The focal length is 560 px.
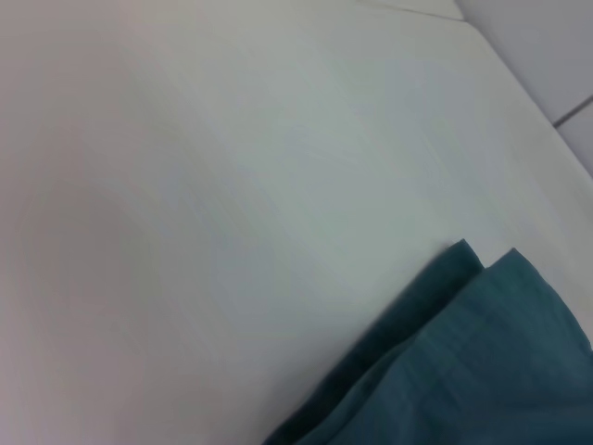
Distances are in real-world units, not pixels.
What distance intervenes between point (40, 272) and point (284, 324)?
0.369 feet

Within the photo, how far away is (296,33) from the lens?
44.2 centimetres

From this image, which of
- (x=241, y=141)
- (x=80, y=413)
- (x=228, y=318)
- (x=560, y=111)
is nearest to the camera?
(x=80, y=413)

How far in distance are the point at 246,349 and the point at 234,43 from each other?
22.1cm

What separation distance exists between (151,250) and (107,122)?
0.070 m

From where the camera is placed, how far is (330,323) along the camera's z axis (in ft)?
0.954

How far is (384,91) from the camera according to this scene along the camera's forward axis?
483 millimetres

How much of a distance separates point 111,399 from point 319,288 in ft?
0.421

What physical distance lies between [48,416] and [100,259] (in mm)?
65

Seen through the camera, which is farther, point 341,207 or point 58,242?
point 341,207

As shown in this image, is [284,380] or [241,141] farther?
[241,141]

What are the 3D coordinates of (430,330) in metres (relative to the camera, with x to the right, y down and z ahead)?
(0.072, 0.054, 0.291)

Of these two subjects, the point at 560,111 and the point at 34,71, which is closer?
the point at 34,71

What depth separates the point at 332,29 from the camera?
487 millimetres

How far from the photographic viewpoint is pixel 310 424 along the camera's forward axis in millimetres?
250

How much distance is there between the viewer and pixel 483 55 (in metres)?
0.712

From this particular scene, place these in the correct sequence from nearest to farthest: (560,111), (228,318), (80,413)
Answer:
1. (80,413)
2. (228,318)
3. (560,111)

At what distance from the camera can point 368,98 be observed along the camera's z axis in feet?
1.494

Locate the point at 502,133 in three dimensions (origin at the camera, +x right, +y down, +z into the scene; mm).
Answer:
(226, -99, 605)

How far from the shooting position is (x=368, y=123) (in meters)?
0.434

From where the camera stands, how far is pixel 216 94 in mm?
338

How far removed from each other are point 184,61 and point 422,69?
12.07 inches

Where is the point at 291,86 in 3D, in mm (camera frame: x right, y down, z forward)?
(1, -97, 395)
